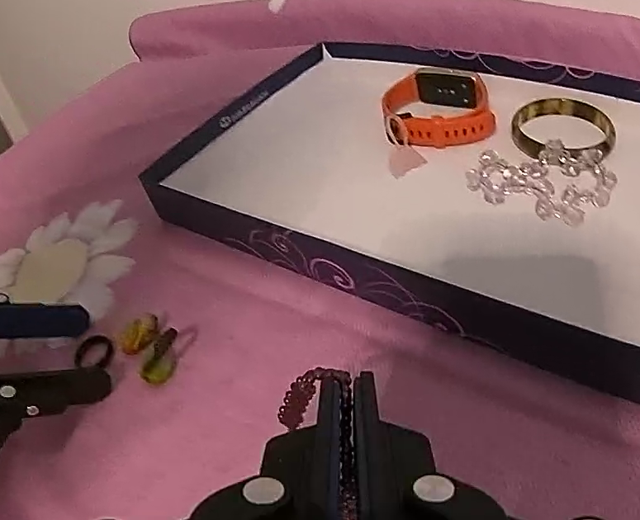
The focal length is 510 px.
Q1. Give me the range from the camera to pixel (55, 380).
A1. approximately 19.1 cm

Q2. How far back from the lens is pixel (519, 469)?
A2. approximately 14.7 cm

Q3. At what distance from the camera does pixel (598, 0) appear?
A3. approximately 29.2 cm

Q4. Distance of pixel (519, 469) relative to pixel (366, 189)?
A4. approximately 16.7 cm

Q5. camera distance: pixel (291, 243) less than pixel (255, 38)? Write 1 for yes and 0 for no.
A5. 1

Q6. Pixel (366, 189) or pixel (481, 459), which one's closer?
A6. pixel (481, 459)

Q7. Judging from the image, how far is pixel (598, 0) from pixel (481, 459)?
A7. approximately 32.6 cm

